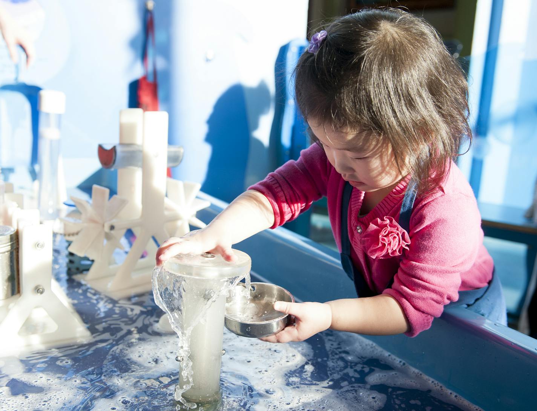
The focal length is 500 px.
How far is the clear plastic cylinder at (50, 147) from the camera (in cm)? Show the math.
Edge pixels: (52, 90), (50, 220)
Real size ≈ 34.0 cm
Size in pixels = √((52 - 50)² + (220 - 90)²) = 130 px
Distance from the camera = focal length · real size / size in pixels = 500 · 34.0 / 130 = 130.8 cm
